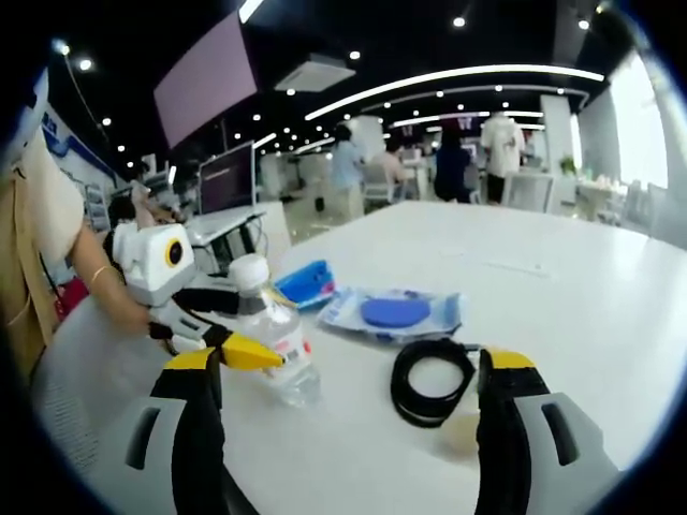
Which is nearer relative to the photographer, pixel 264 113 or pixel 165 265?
pixel 165 265

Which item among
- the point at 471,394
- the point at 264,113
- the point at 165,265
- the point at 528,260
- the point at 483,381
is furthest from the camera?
the point at 264,113

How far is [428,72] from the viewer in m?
2.861

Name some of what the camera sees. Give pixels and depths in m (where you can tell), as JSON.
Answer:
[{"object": "desk", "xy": [559, 290]}, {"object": "wrapped blue disc", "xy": [394, 312], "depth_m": 0.334}, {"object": "blue box", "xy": [304, 283], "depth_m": 0.422}, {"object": "black coiled cable", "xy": [430, 381]}]

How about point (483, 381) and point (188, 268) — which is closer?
point (483, 381)

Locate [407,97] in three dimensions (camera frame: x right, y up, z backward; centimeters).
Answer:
(139.2, 368.0, -433.6)

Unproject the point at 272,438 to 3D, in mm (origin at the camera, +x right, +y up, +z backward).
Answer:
(-80, -196, -171)

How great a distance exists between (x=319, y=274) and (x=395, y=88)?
5198mm

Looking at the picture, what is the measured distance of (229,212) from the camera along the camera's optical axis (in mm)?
698

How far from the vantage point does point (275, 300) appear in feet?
0.597

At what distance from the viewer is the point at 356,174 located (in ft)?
10.227

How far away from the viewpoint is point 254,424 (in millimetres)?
187

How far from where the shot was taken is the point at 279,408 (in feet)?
0.691

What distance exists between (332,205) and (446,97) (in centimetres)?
391.5

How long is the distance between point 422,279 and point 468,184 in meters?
2.237

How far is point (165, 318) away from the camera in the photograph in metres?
0.150

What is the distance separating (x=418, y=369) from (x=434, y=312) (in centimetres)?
10.1

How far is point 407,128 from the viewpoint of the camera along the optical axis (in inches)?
121.67
